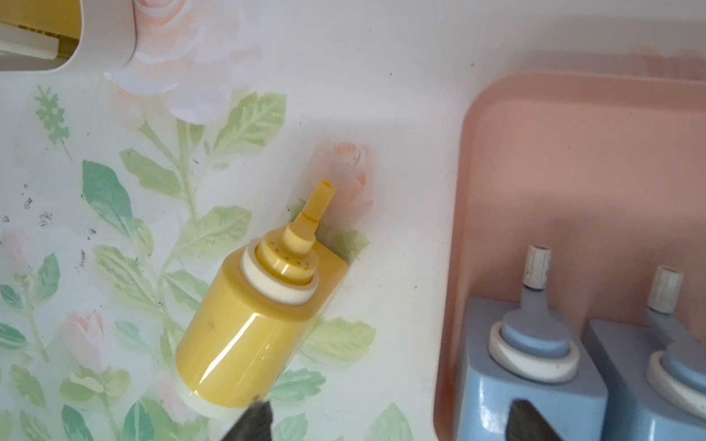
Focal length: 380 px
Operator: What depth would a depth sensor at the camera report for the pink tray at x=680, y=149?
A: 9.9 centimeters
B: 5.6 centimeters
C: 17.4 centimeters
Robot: C: 17.4 centimeters
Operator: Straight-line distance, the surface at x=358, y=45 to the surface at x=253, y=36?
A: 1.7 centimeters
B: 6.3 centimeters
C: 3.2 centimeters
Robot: B: 6.3 centimeters
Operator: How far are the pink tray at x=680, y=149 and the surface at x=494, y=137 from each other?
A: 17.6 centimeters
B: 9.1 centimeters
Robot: B: 9.1 centimeters
